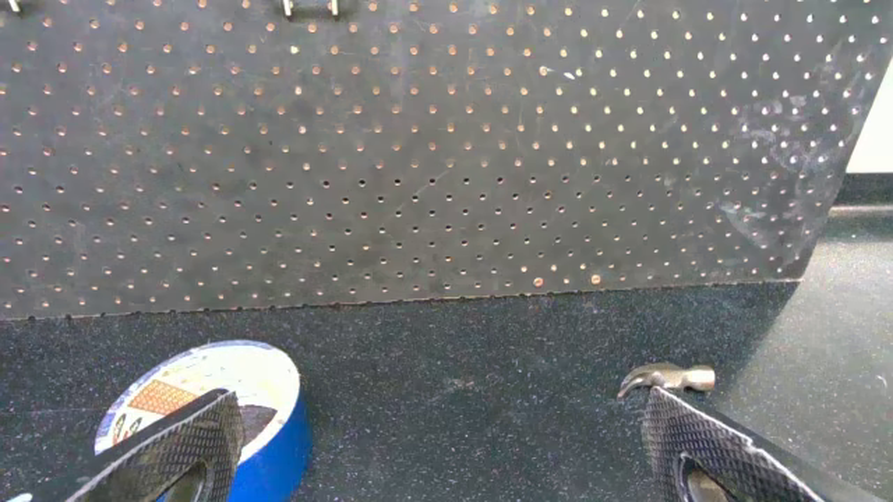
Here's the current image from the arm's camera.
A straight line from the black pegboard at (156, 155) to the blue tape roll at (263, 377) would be 17.3 centimetres long.
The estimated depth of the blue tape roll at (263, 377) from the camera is 27.1 centimetres.
